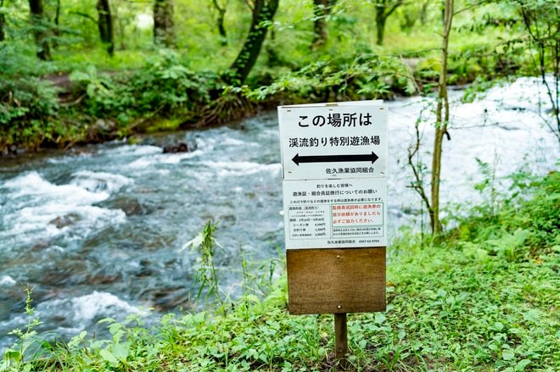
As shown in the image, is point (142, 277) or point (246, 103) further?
point (246, 103)

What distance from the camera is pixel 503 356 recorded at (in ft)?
9.03

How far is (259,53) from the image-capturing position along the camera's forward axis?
1518 centimetres

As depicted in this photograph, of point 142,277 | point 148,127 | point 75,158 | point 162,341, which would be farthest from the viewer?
point 148,127

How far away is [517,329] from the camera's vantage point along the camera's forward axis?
2982mm

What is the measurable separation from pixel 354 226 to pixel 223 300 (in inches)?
112

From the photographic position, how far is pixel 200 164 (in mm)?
10805

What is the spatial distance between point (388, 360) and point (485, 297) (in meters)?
1.08

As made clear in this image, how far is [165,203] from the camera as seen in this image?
8.50m

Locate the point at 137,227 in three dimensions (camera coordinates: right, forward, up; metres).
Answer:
(-2.22, 7.50, -0.64)

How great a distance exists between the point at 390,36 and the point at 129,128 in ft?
58.1

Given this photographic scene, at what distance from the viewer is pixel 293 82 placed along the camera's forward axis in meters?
4.62

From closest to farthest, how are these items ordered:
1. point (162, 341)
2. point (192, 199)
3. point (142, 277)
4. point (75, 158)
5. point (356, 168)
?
point (356, 168)
point (162, 341)
point (142, 277)
point (192, 199)
point (75, 158)

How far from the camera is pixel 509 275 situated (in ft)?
12.7

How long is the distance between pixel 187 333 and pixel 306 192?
1549 mm

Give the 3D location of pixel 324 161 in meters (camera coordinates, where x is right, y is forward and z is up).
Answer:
(0.25, 2.67, 0.14)

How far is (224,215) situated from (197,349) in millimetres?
4773

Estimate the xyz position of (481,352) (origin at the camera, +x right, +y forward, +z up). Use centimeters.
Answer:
(118, 283, -97)

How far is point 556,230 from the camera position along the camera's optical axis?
4418mm

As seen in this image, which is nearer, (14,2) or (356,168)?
(356,168)

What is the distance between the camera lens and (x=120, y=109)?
42.6 ft

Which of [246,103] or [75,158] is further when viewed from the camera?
[246,103]

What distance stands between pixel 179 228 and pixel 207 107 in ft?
23.8
